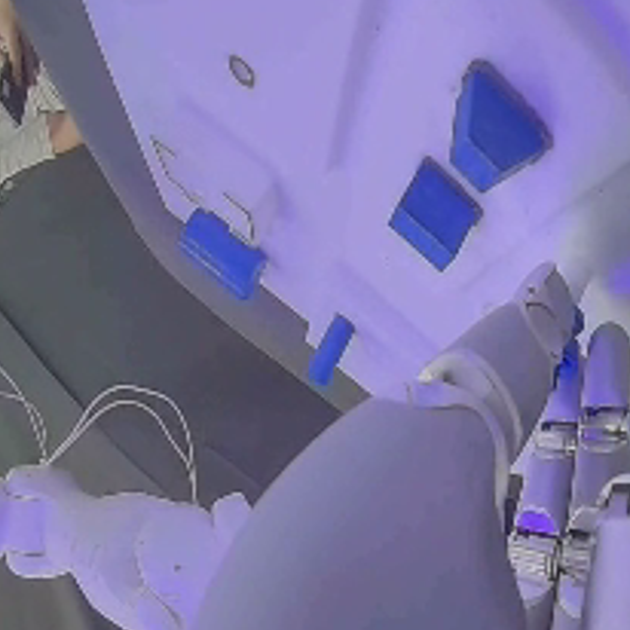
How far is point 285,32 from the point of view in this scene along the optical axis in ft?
0.43

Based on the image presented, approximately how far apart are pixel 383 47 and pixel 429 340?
14.7 centimetres

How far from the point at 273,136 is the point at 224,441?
3.915 feet

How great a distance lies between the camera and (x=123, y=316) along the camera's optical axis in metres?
1.27

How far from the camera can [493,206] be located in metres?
0.12

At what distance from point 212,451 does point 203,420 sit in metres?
0.08

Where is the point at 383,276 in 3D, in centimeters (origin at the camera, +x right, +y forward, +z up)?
(3.5, 21.9, 1.6)

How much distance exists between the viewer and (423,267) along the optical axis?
183 millimetres

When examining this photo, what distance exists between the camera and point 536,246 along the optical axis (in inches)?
5.09

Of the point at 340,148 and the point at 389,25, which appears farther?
the point at 340,148

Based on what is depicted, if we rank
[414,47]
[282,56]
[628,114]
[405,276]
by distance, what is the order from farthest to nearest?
[405,276]
[282,56]
[414,47]
[628,114]

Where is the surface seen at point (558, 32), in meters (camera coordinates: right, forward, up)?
(0.044, 0.073, 0.051)

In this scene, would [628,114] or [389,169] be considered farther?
[389,169]

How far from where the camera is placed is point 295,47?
0.440 ft

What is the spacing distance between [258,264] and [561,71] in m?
0.27

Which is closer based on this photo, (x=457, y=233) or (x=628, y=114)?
(x=628, y=114)

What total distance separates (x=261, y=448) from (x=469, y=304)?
1.19 metres

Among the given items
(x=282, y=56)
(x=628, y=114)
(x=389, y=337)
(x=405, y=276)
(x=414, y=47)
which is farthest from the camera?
(x=389, y=337)

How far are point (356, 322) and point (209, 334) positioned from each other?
3.407 feet

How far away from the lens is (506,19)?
0.262ft

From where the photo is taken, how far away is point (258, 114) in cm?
18.5

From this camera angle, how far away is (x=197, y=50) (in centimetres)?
17.8

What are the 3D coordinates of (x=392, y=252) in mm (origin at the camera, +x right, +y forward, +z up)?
(35, 195, 24)
